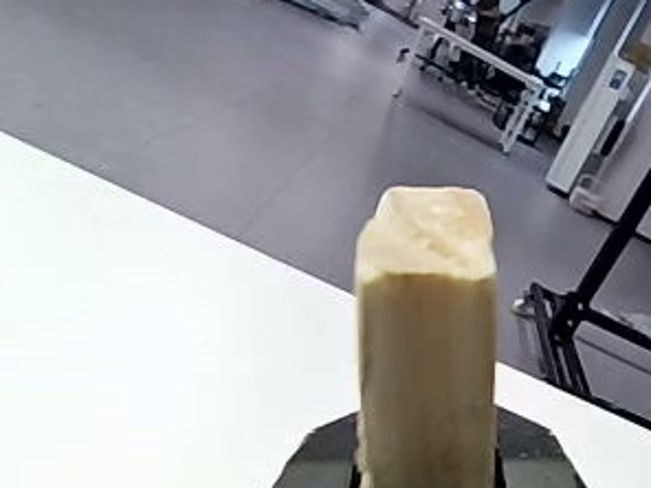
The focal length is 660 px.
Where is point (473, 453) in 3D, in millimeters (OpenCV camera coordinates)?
(14, 20, 60)

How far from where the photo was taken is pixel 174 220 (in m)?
0.453

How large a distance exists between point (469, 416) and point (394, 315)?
0.47 inches

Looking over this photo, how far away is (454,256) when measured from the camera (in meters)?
0.062

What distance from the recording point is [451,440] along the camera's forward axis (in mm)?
60

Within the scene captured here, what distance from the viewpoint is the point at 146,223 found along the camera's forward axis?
1.439ft

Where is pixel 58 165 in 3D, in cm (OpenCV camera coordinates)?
(-15.8, -4.3, 45.6)

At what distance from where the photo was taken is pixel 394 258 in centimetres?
6.2

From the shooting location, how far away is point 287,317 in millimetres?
398

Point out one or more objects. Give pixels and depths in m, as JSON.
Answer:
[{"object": "short crossbar", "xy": [425, 324], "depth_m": 0.060}]

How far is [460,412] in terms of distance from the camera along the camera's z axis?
6.0cm

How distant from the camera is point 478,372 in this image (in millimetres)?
60

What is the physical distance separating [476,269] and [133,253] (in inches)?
14.14
